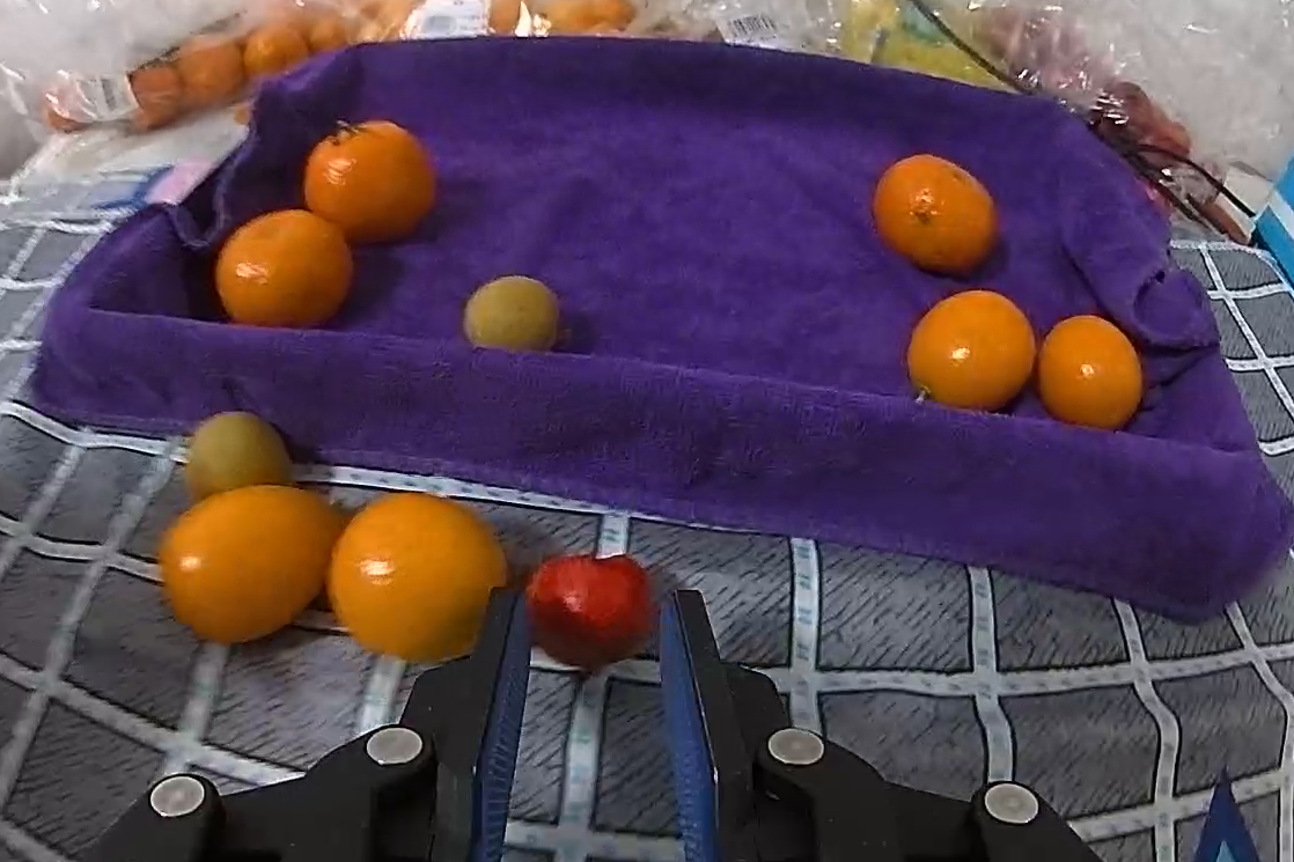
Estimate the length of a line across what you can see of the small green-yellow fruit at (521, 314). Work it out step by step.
True size: about 2.6 cm
Opposite edges: (462, 314), (560, 314)
Size in pixels = 560 - 462 = 98 px
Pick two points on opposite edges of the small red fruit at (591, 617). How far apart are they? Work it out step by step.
True size: about 2.2 cm
Opposite edges: (588, 554), (595, 671)
Size in pixels = sqrt((595 - 588)^2 + (671 - 554)^2) = 117 px
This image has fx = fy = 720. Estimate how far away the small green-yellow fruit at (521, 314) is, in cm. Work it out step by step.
Depth = focal length * true size / size in pixels = 720 * 2.6 / 98 = 19.1 cm
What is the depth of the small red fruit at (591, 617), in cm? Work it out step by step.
Depth = focal length * true size / size in pixels = 720 * 2.2 / 117 = 13.5 cm
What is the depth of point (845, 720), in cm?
12.7
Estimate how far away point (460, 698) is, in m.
0.09
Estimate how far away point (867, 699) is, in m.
0.13
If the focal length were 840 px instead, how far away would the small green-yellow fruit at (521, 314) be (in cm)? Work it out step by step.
Depth = focal length * true size / size in pixels = 840 * 2.6 / 98 = 22.3 cm
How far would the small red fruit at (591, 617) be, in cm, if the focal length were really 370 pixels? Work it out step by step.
Depth = focal length * true size / size in pixels = 370 * 2.2 / 117 = 7.0 cm
